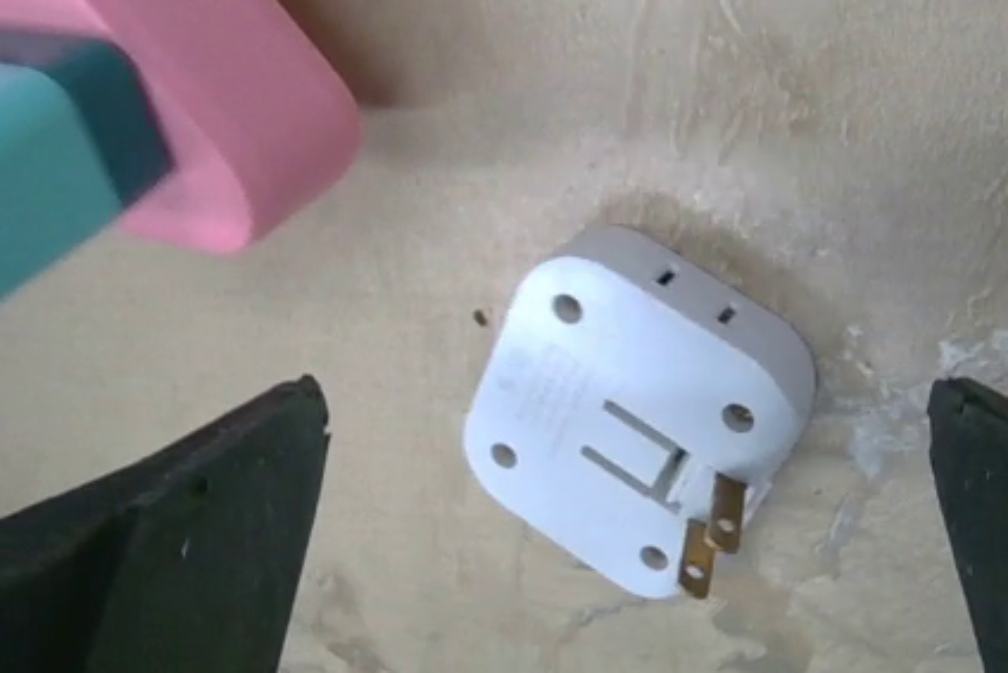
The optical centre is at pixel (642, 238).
Input: Assuming the axes x right, y down, z forward, what is the location of the white plug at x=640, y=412 in centimetres relative to the camera?
Output: (0.0, 3.2, 18.8)
